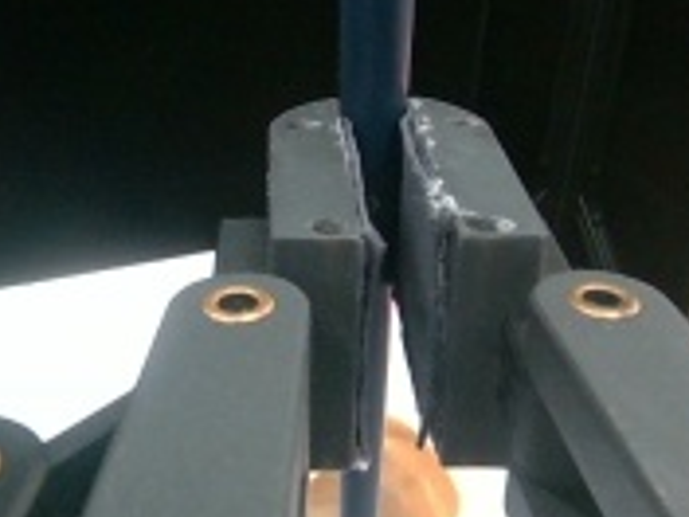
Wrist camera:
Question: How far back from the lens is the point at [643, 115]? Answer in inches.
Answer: I'd say 57.6 in.

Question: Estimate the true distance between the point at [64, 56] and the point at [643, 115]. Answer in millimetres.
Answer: Around 954 mm.

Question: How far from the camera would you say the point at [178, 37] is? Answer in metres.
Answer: Close to 1.182 m.

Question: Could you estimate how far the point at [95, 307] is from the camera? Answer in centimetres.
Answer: The camera is 50.6 cm from the point at [95, 307].

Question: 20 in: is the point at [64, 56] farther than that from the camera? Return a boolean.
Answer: true

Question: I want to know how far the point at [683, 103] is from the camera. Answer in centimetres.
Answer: Maybe 138.5 cm.

